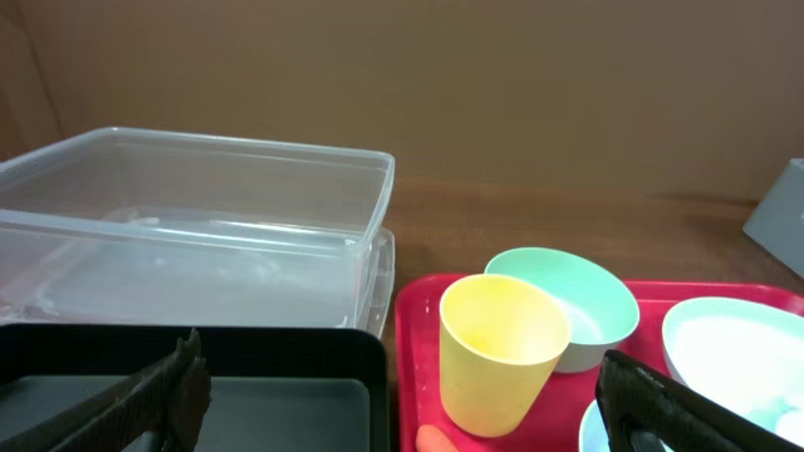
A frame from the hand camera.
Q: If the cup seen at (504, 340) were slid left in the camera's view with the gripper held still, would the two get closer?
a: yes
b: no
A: a: yes
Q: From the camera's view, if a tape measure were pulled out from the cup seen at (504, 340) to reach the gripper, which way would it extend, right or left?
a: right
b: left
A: b: left
